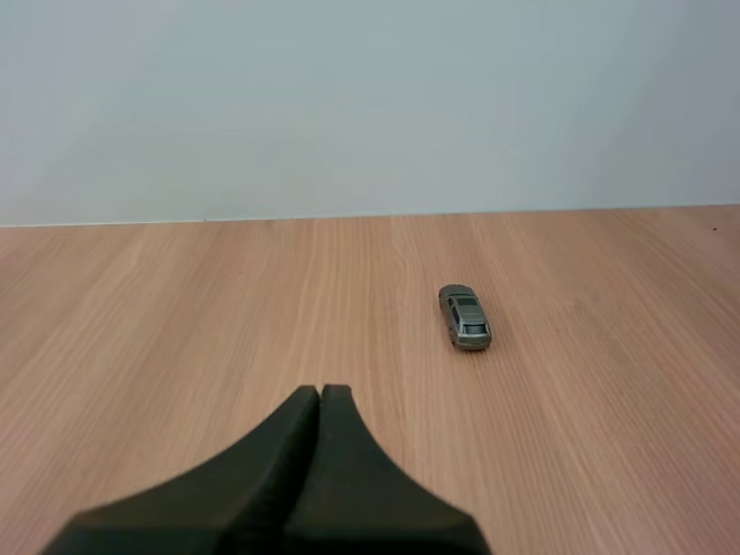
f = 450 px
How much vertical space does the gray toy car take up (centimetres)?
2.1 centimeters
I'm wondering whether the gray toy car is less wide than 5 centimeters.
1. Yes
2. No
1
